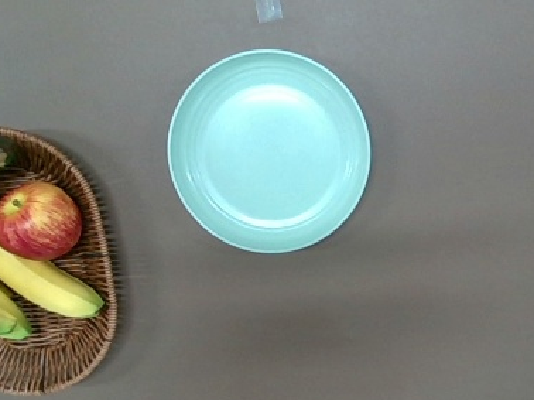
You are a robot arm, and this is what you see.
(1) How wide does the plate at pixel column 269, row 143 measure?
Solution: 196 mm
(2) Tell me how far it is between the brown wicker basket at pixel column 64, row 348 and the plate at pixel column 269, row 143.
Solution: 314 mm
